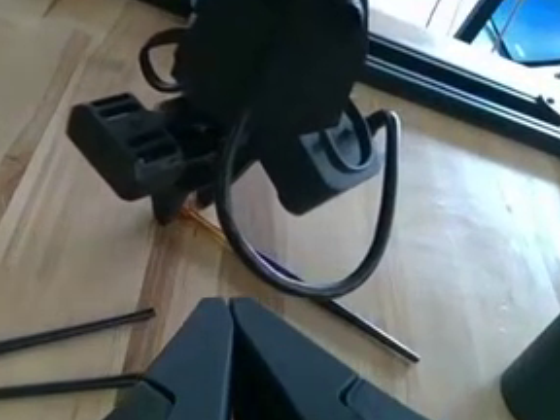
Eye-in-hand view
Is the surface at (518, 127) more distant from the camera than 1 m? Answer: no
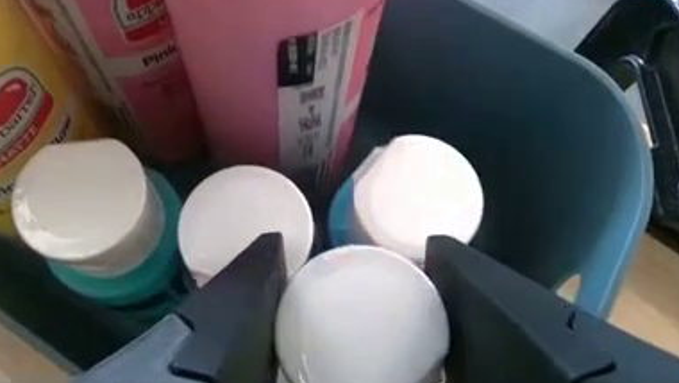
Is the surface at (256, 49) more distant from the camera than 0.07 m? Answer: yes
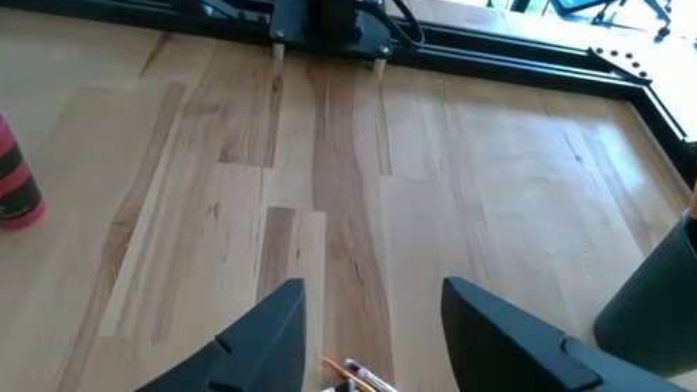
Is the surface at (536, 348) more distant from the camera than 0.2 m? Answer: no
